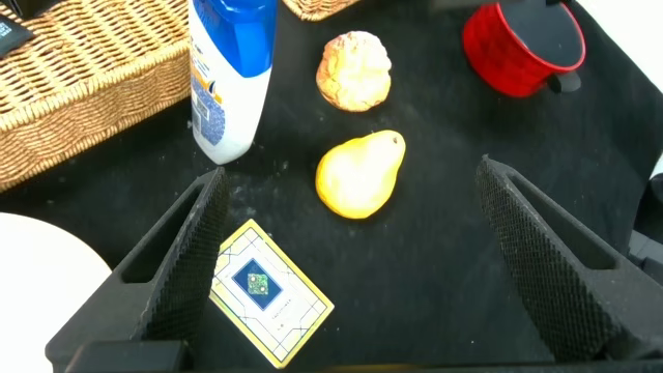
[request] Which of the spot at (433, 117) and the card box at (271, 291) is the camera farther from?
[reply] The spot at (433, 117).
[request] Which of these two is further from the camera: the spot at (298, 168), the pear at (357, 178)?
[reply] The spot at (298, 168).
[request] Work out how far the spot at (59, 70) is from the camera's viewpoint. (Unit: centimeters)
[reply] 26cm.
